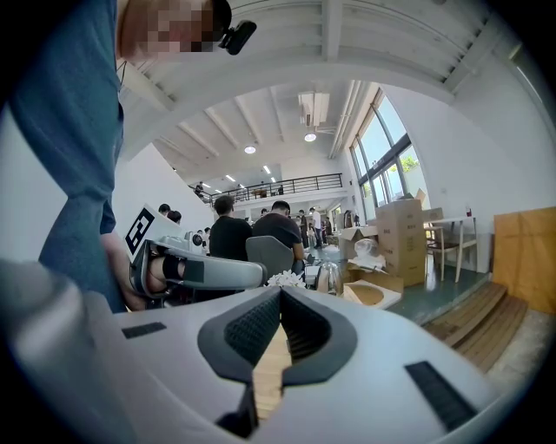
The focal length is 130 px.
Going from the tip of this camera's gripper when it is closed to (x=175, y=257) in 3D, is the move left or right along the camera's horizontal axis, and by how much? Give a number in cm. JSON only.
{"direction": "left", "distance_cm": 9.2}

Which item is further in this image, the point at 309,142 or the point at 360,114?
the point at 309,142

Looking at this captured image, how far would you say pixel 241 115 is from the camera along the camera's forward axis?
4530 millimetres

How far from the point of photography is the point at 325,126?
15.440 ft

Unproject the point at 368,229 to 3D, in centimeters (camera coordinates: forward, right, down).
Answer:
(186.5, 141.4, 11.8)

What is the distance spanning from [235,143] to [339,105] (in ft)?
16.367

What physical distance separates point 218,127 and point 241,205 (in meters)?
3.854

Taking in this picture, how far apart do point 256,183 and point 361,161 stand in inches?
213.85

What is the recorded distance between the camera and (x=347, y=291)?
25.51 inches

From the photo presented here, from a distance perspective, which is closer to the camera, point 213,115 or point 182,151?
point 213,115

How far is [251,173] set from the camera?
7.074 m

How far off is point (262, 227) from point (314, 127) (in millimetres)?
5679

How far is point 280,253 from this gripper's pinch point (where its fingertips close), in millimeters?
879

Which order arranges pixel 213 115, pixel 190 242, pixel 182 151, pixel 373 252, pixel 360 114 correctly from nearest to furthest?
pixel 190 242
pixel 373 252
pixel 360 114
pixel 213 115
pixel 182 151

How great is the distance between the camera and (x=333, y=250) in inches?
173.37

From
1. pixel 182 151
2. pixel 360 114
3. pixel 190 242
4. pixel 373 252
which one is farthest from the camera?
pixel 182 151

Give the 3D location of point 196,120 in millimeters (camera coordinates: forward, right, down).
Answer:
(4093, -3461, -4245)

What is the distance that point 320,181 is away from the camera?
6.129 meters

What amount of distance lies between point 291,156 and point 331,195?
280.7 centimetres

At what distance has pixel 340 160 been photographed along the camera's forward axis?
19.251ft

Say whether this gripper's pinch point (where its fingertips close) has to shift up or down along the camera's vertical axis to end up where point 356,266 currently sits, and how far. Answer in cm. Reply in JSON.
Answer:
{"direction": "down", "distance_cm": 52.9}

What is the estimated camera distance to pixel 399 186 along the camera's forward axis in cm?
264.8

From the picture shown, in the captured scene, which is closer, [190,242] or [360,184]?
[190,242]

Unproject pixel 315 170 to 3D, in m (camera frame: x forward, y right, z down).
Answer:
(6.184, 1.778, -2.582)

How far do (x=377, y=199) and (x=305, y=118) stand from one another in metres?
3.745

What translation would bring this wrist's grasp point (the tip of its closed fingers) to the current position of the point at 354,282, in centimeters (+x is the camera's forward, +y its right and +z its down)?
(150.3, 104.3, 79.6)

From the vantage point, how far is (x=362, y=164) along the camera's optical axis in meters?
4.441
